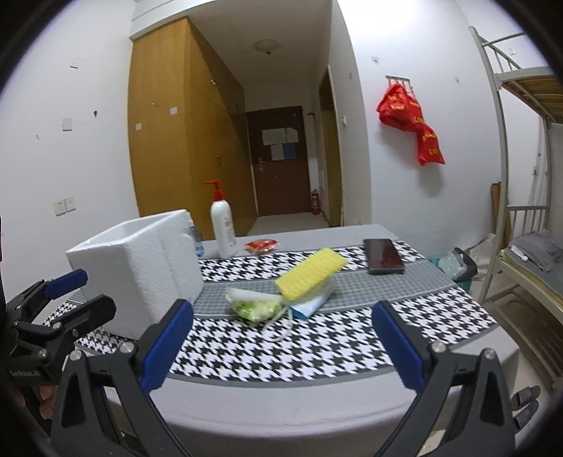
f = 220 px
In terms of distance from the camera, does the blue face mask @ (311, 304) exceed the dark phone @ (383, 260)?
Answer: Nope
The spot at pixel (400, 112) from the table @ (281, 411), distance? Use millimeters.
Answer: 1499 millimeters
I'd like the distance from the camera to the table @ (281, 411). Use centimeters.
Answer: 16.3 centimeters
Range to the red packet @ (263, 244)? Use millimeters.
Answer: 544 millimeters
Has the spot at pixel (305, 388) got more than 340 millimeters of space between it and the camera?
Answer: Nope
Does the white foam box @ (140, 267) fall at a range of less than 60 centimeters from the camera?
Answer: Yep
